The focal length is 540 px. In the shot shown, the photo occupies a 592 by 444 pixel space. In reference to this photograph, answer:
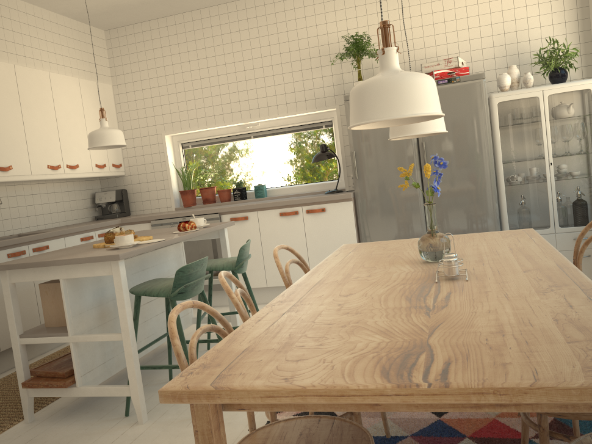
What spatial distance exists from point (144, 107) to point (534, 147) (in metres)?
3.80

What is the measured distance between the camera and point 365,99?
122 cm

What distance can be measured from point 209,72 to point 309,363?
15.7 ft

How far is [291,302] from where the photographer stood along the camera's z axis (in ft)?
5.26

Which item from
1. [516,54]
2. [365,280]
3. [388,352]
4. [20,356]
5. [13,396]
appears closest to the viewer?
[388,352]

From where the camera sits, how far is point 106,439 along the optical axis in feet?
8.51

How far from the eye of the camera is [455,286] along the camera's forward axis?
1550 mm

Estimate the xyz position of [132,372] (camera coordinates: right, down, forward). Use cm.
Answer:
(-81, 74, 269)

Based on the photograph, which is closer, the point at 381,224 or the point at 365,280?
the point at 365,280

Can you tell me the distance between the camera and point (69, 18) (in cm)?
519

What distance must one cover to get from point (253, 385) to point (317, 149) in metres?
4.53

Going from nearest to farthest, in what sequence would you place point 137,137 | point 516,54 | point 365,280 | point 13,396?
point 365,280 < point 13,396 < point 516,54 < point 137,137

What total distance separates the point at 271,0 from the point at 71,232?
2823 millimetres

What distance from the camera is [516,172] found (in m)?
4.32

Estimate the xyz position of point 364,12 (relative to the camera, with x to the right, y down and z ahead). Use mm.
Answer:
(630, -1920, 4943)

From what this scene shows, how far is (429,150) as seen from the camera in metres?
4.42

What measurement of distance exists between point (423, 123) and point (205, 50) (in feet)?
12.9

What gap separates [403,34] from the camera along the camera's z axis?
4.87 metres

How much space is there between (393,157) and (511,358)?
3.66 m

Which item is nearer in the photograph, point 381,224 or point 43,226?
point 381,224

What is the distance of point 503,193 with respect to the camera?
14.3ft

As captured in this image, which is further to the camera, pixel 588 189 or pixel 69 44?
pixel 69 44

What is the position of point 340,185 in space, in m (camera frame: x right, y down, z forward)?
(0.44, -0.36, 5.33)
